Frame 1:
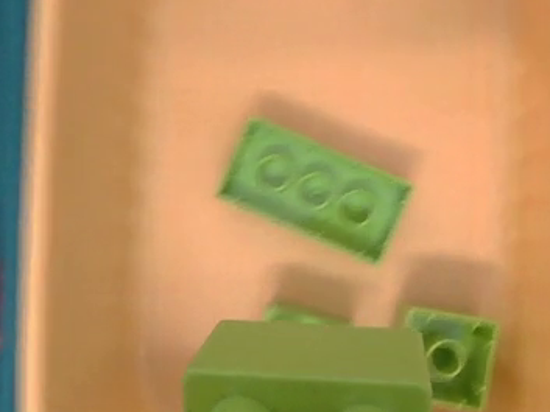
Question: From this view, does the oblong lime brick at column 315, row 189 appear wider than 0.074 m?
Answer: No

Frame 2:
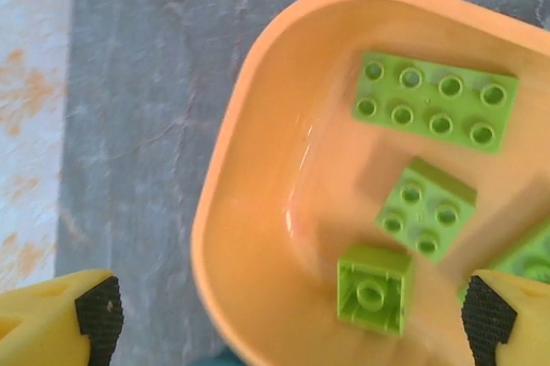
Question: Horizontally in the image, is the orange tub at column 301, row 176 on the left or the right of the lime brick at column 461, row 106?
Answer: Left

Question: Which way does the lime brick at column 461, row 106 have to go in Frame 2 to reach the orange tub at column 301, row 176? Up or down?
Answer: Down

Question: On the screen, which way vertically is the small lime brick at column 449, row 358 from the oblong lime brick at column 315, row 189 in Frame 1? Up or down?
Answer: Down

